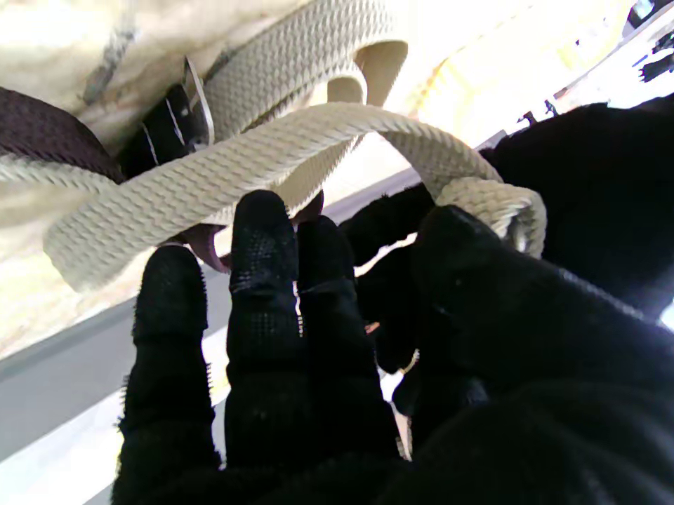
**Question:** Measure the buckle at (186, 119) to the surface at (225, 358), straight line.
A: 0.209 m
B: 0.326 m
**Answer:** B

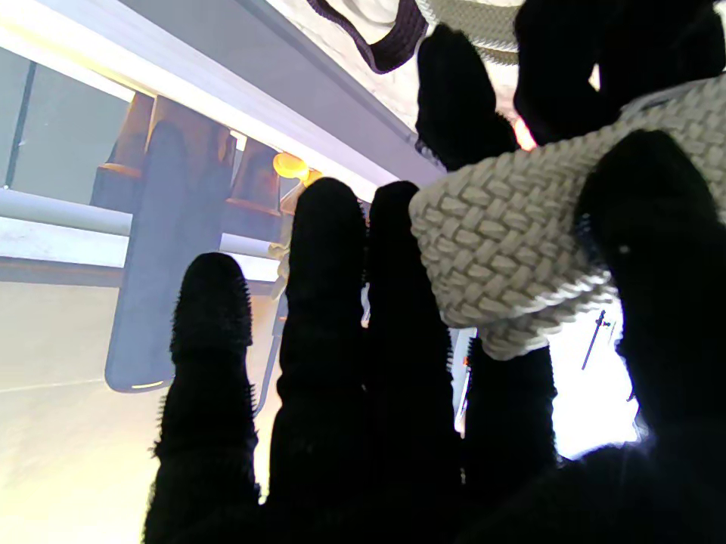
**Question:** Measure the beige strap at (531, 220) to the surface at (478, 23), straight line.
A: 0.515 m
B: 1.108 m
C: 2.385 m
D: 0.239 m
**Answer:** D

